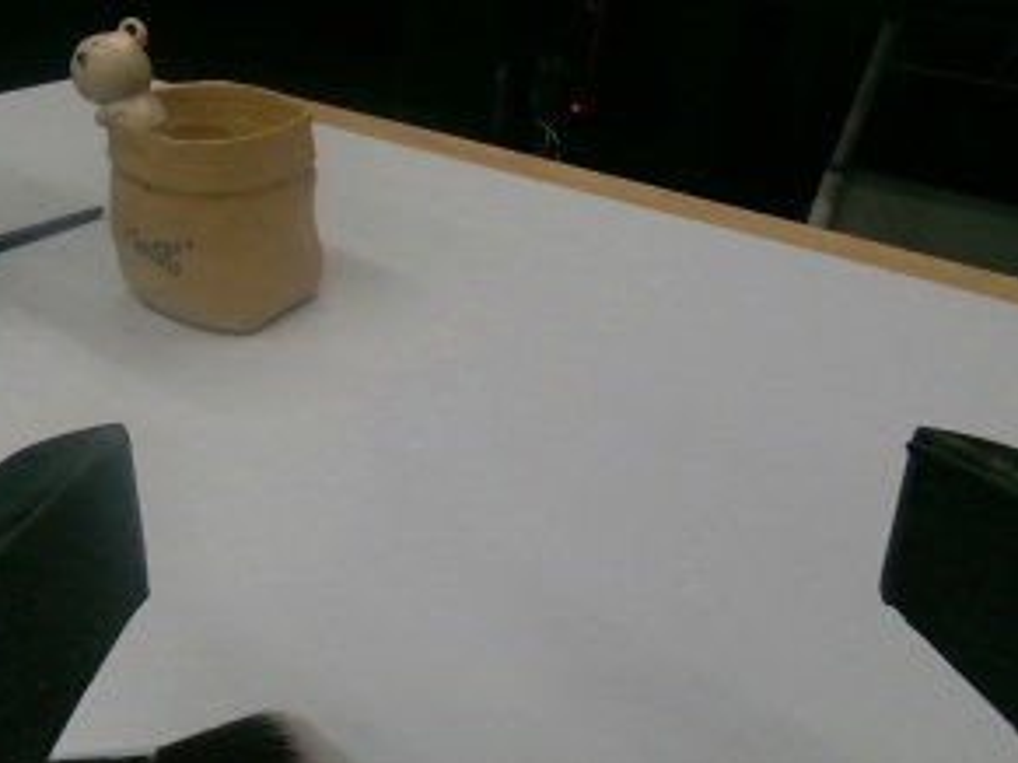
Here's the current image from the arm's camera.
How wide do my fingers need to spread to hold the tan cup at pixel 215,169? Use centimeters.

7.7 centimeters

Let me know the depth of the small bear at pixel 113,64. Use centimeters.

26.1 centimeters

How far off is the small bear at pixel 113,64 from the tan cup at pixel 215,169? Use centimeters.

5.1 centimeters

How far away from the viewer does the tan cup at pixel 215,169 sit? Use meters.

0.261 meters

